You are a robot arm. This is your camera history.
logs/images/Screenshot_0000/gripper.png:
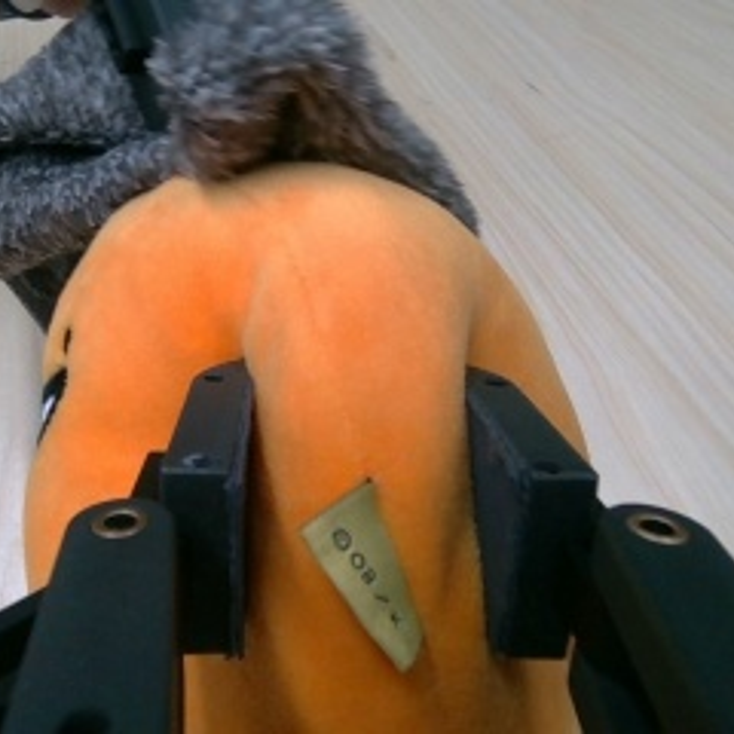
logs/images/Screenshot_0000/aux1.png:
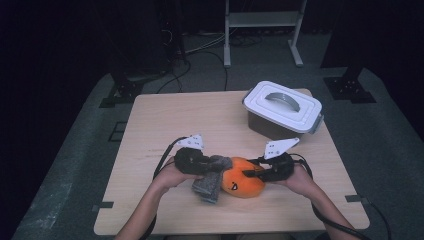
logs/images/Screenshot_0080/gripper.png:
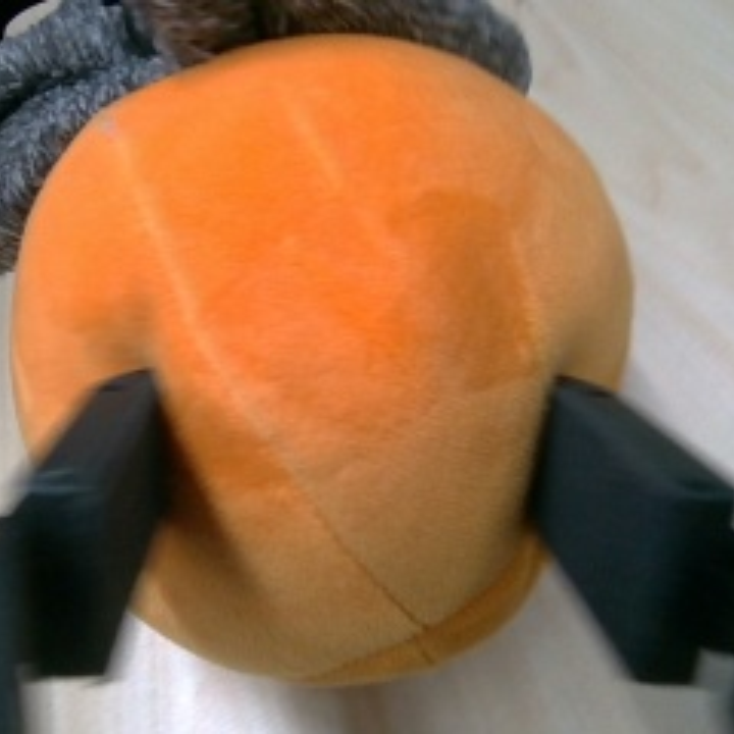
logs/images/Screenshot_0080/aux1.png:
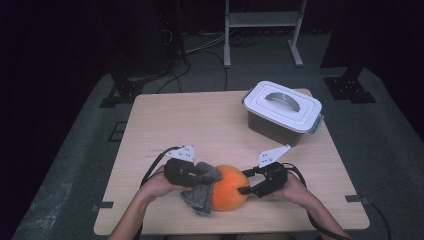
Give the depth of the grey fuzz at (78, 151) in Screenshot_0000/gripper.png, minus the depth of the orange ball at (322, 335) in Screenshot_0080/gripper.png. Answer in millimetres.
61 millimetres
